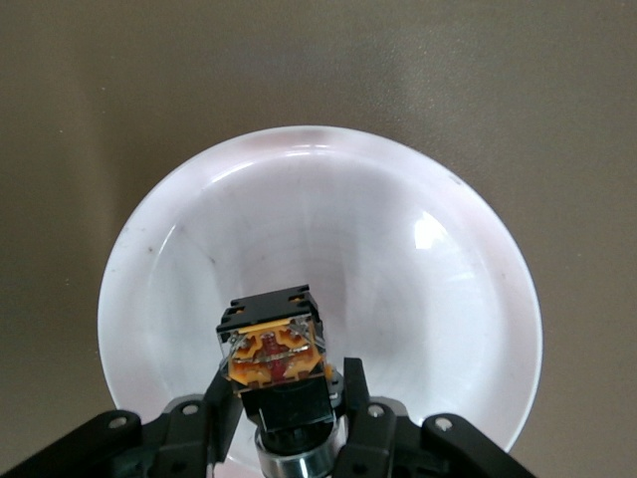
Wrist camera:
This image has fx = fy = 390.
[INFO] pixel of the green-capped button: No green-capped button in this image.
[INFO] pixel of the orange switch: <271, 349>
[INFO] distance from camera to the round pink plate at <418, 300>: 16.7 centimetres.
